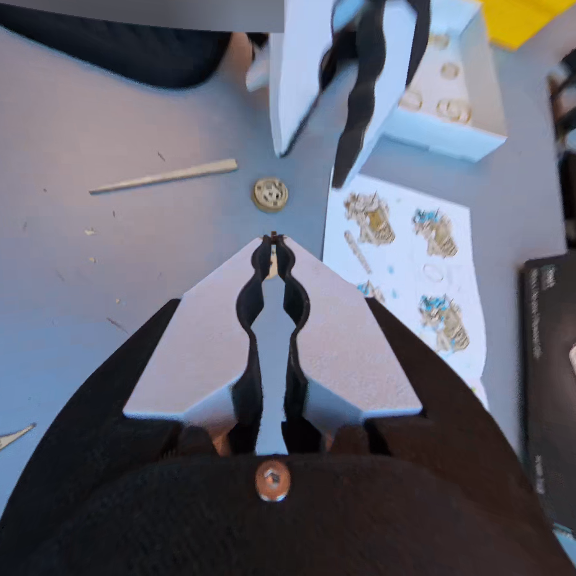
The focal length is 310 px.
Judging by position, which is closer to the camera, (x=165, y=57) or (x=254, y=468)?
(x=254, y=468)

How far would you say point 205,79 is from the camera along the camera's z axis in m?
0.240

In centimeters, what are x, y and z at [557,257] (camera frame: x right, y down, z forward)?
(22.4, -2.7, 26.4)

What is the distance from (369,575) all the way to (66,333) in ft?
0.640

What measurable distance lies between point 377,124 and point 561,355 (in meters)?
0.229

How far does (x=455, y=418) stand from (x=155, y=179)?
0.219 m

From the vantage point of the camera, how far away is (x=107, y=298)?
0.619 ft

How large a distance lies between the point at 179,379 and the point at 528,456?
29.2 centimetres

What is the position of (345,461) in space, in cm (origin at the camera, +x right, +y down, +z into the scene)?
(1.0, 2.9, 5.5)

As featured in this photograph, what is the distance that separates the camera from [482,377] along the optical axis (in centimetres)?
25.5

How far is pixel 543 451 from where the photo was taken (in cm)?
23.3

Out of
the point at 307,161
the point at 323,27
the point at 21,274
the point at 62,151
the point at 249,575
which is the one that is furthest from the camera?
the point at 307,161

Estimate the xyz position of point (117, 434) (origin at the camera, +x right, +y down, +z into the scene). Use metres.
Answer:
(-0.034, 0.028, 0.062)

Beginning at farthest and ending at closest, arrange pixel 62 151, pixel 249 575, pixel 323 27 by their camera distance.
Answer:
pixel 62 151
pixel 323 27
pixel 249 575

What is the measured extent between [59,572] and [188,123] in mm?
255

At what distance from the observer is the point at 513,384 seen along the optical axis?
26.2 centimetres

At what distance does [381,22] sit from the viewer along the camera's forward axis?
0.452 feet

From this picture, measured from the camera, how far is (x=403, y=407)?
68mm

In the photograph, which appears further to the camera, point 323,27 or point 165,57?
point 165,57

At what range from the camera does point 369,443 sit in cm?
6.2

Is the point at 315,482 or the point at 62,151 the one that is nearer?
the point at 315,482

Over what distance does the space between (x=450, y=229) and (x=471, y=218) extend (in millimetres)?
32

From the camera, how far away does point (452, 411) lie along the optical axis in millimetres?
68
